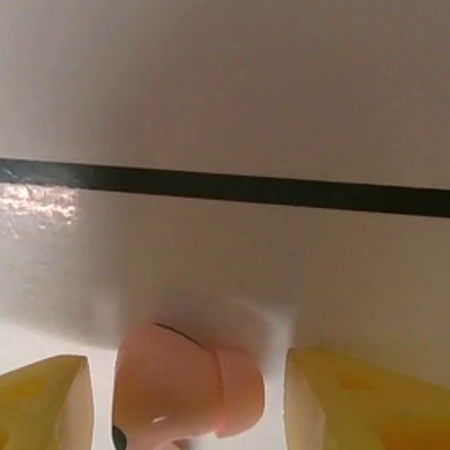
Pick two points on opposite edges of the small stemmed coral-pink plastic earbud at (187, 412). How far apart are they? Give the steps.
True span ≈ 2.0 cm
Edge pixels: (115, 388), (244, 431)
Span in pixels = √((244 - 115)² + (431 - 388)²) = 136 px
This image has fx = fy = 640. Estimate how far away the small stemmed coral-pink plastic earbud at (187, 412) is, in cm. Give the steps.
Depth = focal length × true span / span in pixels = 640 × 2.0 / 136 = 9.4 cm
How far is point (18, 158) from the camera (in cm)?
9.2
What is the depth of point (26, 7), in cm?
8.3
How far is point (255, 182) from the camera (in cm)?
8.5
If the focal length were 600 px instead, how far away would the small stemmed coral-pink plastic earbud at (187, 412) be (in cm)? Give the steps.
Depth = focal length × true span / span in pixels = 600 × 2.0 / 136 = 8.8 cm
